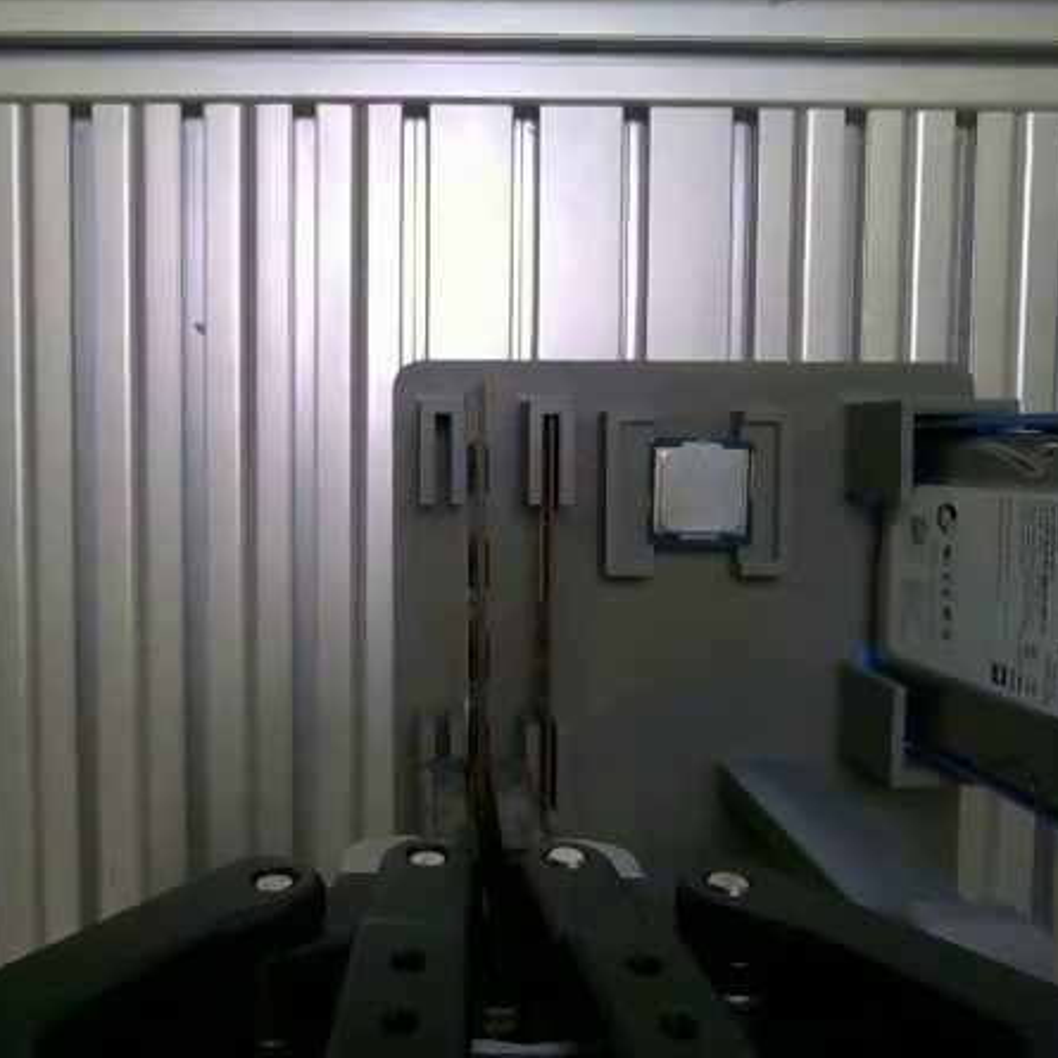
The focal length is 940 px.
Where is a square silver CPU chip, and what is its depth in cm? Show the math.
Location: (700, 476)
Edge pixels: (702, 441), (702, 548)
Span in pixels = 548 - 441 = 107 px
Actual span ~ 3.7 cm
Distance = focal length * actual span / span in pixels = 940 * 3.7 / 107 = 32.5 cm
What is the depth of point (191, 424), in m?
0.338
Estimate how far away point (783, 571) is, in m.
0.324
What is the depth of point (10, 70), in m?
0.331
